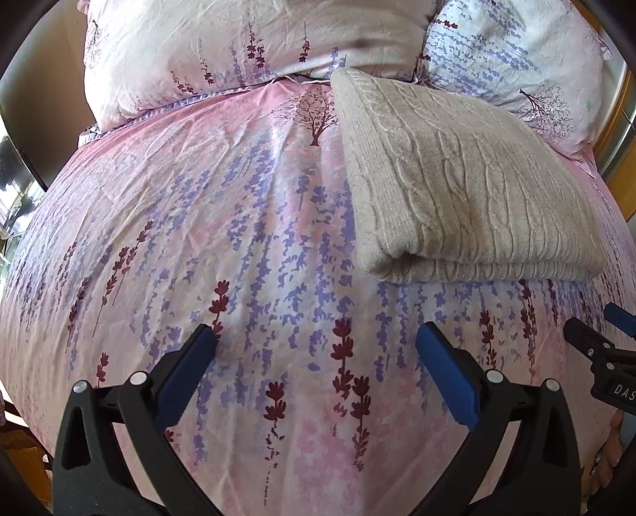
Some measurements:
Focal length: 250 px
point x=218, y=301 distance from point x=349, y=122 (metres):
0.13
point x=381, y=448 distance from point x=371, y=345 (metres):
0.05
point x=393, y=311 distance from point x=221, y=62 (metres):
0.30
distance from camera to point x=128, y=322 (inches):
4
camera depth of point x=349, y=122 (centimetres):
14
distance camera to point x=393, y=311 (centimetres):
12
